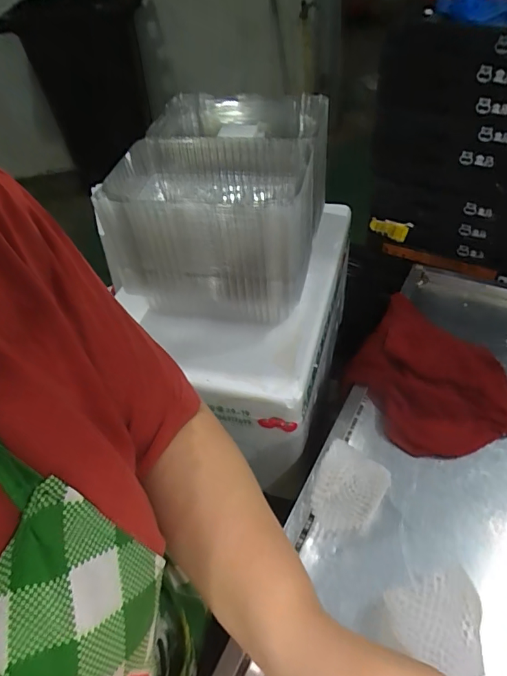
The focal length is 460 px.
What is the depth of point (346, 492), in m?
0.51
